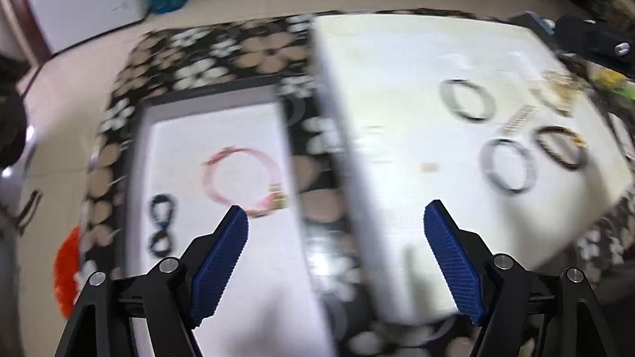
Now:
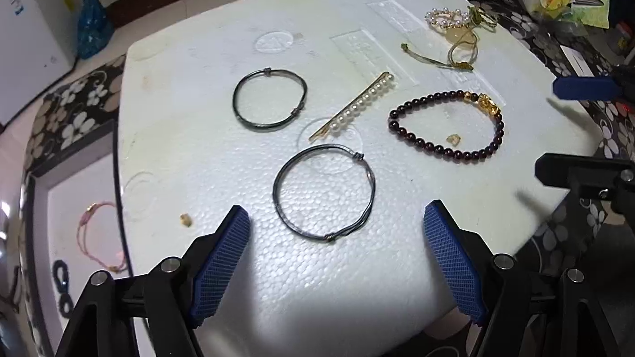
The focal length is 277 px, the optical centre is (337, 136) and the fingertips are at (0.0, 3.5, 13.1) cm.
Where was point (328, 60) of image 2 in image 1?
[496, 86]
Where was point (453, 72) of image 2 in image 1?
[560, 115]
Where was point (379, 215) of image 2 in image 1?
[537, 186]
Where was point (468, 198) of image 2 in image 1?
[569, 187]
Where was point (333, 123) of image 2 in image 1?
[509, 128]
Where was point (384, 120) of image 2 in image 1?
[532, 134]
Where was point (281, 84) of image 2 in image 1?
[475, 94]
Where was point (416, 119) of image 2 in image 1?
[546, 138]
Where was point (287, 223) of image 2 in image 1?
[499, 180]
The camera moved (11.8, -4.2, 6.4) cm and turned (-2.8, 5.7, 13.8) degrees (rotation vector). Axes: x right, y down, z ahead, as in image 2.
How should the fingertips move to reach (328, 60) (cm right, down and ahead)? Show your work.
Same point in image 1: (496, 86)
Lens distortion: too large to triangulate
Depth: about 17.8 cm
Right of the camera = (x - centre x) * depth / focal length = (328 - 337) * 17.8 / 277 = -0.6 cm
Down from the camera = (y - centre y) * depth / focal length = (60 - 136) * 17.8 / 277 = -4.9 cm
From the fingertips = (right, down, depth) - fingertips = (-0.6, -4.9, 17.8) - (0.0, 3.5, 13.1) = (-0.6, -8.4, 4.7) cm
Would closing now pinch that exact spot? no
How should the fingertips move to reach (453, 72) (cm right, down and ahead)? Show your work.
Same point in image 1: (560, 115)
Lens distortion: too large to triangulate
Depth: about 17.8 cm
Right of the camera: about 8.0 cm
Down from the camera: about -4.5 cm
From the fingertips = (right, down, depth) - fingertips = (8.0, -4.5, 17.8) - (0.0, 3.5, 13.1) = (8.0, -8.0, 4.7) cm
Would closing now pinch that exact spot? no
